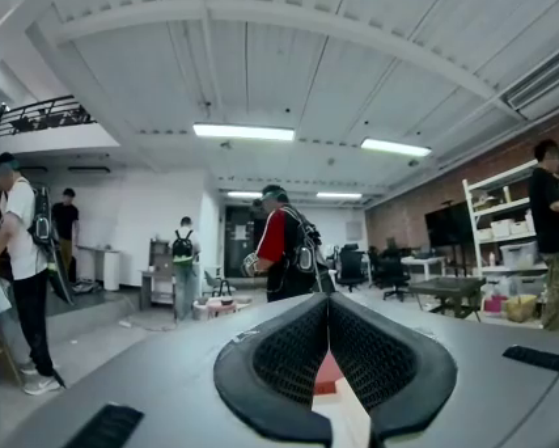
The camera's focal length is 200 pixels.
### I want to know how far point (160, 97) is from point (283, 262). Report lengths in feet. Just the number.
8.2

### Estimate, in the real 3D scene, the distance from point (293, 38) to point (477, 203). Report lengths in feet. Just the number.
10.7

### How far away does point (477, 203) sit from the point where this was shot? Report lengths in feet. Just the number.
6.6

